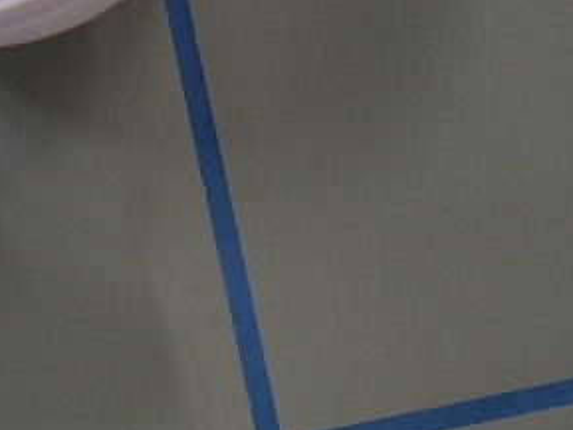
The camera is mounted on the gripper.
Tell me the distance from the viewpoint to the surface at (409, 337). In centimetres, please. 35.9
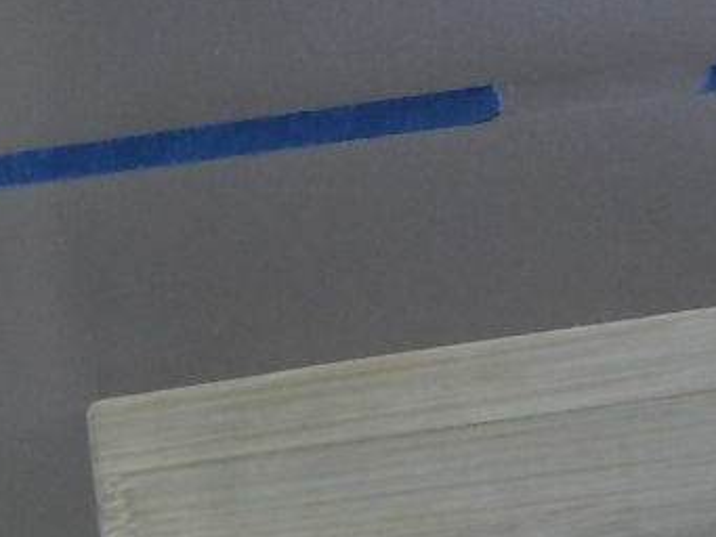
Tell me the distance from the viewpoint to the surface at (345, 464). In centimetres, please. 24.3
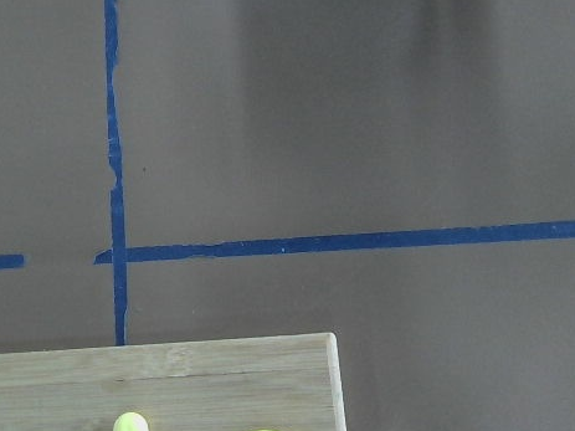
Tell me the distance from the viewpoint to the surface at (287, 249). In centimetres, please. 37.0
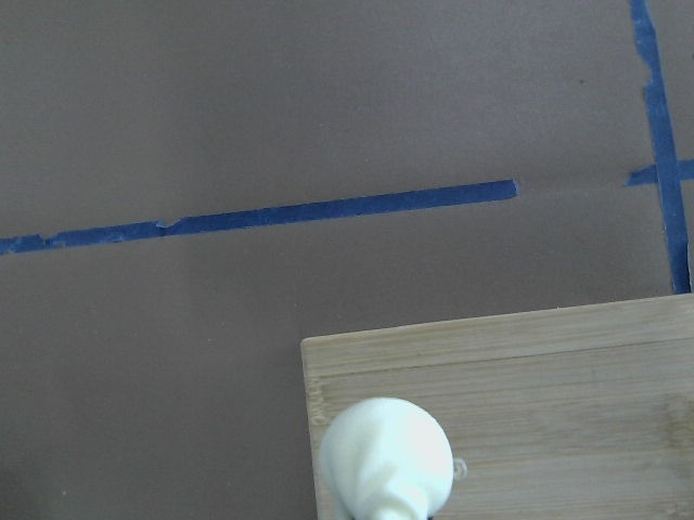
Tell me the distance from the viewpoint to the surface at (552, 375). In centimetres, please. 23.2
